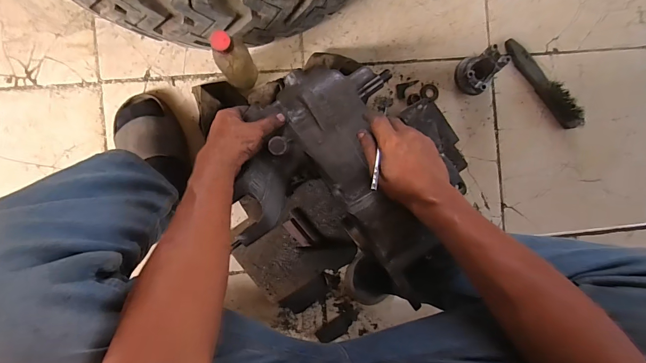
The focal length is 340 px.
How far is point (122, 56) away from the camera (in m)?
0.672

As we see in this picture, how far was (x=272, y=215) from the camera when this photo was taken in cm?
45.8

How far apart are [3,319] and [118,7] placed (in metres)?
0.490

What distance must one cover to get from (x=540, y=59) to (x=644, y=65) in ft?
0.940

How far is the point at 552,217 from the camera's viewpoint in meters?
0.787

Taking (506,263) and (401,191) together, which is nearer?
(506,263)

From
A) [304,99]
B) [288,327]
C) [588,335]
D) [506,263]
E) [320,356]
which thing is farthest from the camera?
[288,327]

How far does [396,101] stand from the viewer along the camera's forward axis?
2.341ft

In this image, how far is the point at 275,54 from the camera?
69.7cm

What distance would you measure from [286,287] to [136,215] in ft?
1.085

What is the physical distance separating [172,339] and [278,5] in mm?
474

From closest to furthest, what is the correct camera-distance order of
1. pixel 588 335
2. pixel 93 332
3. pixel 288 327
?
pixel 93 332 → pixel 588 335 → pixel 288 327

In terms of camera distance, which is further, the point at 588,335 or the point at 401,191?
the point at 401,191

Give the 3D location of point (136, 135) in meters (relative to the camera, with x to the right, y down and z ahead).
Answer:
(-0.332, -0.082, 0.608)

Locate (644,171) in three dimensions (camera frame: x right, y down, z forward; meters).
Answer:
(0.760, -0.023, 0.807)

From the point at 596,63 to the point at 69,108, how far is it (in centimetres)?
110.1

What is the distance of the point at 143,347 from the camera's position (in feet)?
0.807

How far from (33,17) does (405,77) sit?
2.442 feet

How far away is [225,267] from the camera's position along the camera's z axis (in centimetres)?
33.6

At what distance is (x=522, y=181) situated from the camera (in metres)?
0.815

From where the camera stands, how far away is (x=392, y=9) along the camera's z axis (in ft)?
2.373

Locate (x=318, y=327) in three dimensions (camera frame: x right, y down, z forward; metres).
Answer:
(-0.009, 0.305, 0.714)

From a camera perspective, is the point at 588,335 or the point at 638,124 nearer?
the point at 588,335
